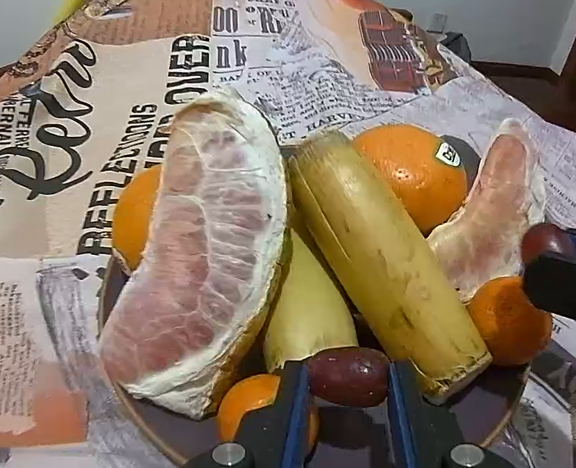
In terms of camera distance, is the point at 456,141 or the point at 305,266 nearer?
the point at 305,266

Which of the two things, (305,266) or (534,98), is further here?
(534,98)

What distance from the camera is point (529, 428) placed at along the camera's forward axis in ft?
0.466

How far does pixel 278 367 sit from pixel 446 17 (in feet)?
6.127

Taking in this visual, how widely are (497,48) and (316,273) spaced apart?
2.113m

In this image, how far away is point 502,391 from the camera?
0.481 ft

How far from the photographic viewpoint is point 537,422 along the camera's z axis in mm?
144

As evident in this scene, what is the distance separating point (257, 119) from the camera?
0.499ft

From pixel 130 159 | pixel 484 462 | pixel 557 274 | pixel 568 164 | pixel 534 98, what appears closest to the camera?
pixel 484 462

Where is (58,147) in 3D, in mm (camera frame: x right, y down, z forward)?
(-187, -72, 306)

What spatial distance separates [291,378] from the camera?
107 mm

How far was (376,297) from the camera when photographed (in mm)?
143

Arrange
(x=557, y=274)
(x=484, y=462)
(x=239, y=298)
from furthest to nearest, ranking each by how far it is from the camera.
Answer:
(x=239, y=298)
(x=557, y=274)
(x=484, y=462)

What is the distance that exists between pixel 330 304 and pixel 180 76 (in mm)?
326

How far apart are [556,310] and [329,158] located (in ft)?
0.308

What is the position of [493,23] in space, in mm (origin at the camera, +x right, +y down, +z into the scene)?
(909, -1009, 1650)

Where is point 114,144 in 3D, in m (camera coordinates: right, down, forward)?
(-0.135, -0.070, 0.306)

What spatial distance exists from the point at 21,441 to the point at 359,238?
15.5 cm

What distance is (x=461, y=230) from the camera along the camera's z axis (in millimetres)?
177

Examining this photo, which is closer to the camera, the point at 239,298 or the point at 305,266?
the point at 239,298

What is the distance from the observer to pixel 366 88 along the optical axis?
360 millimetres

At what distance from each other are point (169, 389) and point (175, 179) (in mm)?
72

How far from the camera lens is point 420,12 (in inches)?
60.70
